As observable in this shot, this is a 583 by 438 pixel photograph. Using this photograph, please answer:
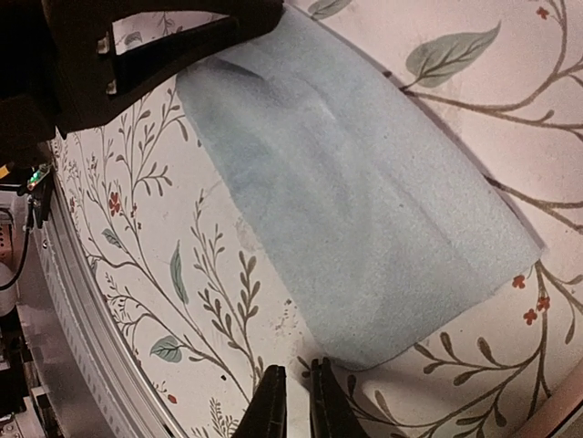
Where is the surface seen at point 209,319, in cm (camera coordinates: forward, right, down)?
(12.5, -3.6, 4.4)

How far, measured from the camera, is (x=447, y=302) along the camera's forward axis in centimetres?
7.5

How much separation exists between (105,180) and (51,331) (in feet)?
0.896

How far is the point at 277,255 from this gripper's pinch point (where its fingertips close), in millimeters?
42

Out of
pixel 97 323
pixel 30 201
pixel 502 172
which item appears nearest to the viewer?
pixel 502 172

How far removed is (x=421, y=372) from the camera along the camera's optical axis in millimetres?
78

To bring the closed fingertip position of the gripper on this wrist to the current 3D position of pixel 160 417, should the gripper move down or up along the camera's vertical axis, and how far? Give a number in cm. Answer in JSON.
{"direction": "down", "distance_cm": 7.3}

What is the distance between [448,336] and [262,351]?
6.7cm

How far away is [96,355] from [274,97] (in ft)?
0.797

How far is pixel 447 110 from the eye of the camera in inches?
2.92

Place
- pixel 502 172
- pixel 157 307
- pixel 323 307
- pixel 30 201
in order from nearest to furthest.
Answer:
pixel 502 172 → pixel 323 307 → pixel 157 307 → pixel 30 201

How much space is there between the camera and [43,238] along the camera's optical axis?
0.281 meters

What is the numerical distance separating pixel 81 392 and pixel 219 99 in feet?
1.101

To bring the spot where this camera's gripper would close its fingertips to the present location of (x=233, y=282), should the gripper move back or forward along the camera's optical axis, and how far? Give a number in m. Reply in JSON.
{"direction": "forward", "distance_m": 0.023}

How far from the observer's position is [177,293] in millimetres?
136

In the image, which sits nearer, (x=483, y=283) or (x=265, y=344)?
(x=483, y=283)

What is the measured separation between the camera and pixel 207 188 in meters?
0.123

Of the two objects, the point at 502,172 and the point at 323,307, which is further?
the point at 323,307

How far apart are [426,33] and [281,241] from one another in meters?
0.081

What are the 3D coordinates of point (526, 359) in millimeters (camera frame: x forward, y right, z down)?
(62, 63, 38)

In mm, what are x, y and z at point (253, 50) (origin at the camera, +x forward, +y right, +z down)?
(108, -15, -64)

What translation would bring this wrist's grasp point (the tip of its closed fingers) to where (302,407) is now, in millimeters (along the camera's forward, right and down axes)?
(7, 2, 18)

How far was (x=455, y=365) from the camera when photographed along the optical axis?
73 millimetres

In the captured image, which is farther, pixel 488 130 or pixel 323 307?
pixel 323 307

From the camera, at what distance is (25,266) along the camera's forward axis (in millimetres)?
374

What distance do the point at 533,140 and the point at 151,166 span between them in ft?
0.521

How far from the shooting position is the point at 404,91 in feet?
0.264
